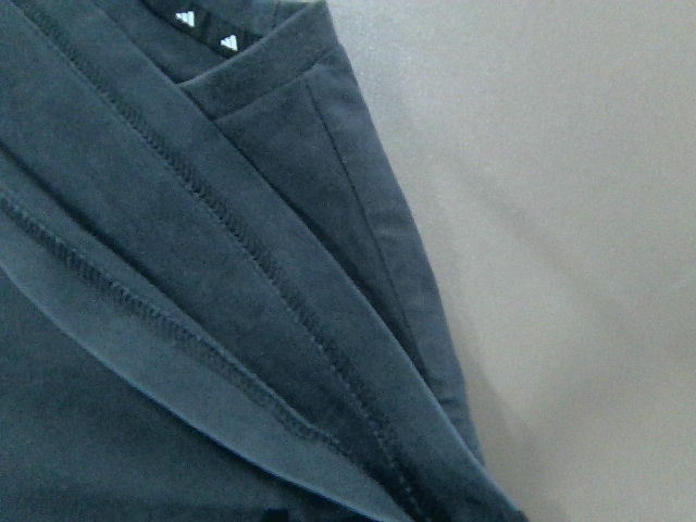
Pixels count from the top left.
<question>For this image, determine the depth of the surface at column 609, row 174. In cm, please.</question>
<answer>Around 16.4 centimeters.</answer>
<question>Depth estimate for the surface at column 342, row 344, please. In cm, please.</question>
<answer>Around 15.7 centimeters.</answer>
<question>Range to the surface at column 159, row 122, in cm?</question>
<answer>Around 16.9 centimeters.</answer>
